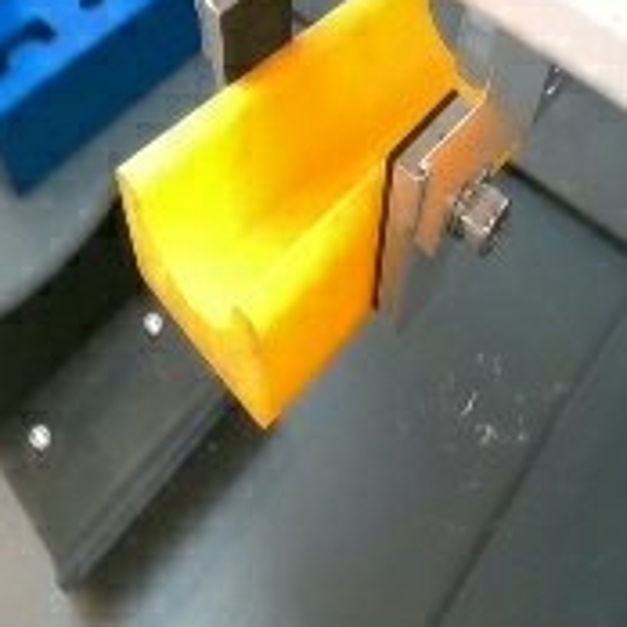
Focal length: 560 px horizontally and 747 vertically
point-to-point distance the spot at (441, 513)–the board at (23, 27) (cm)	38
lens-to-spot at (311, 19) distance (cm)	46
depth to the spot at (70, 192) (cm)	39
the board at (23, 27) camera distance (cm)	40
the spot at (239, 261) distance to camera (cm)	13
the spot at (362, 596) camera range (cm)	26
